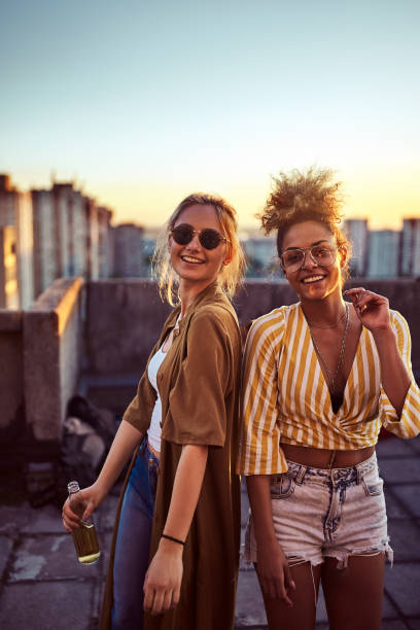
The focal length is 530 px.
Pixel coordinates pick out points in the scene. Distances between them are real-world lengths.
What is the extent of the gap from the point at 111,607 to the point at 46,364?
9.20ft

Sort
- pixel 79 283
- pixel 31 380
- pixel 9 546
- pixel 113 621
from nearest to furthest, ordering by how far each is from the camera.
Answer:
pixel 113 621 → pixel 9 546 → pixel 31 380 → pixel 79 283

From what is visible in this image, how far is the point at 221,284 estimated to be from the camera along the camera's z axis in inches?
84.0

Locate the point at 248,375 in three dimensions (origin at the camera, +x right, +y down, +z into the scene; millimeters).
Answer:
(136, 211, 1853)

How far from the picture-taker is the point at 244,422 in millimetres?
1844

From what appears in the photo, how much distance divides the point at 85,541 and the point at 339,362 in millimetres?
1296

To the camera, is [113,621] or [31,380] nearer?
[113,621]

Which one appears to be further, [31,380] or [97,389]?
[97,389]

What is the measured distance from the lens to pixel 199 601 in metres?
1.75

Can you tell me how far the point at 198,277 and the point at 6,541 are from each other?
112 inches

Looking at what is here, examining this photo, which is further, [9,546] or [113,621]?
[9,546]

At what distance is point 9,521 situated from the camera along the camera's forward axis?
13.3ft

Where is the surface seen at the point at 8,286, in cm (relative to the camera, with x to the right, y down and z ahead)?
(-364, -51, 955)

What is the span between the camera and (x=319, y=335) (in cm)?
191

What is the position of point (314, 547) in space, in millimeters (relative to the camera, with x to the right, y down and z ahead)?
(358, 796, 1811)

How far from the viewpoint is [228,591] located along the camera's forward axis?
183cm

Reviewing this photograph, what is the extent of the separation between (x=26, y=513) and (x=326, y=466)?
10.4ft

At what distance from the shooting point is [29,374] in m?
4.54

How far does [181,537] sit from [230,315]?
0.73m

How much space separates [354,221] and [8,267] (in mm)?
21969

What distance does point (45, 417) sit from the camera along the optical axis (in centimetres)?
461

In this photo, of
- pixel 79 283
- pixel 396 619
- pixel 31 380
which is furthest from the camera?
pixel 79 283

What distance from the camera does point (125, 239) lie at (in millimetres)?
32906
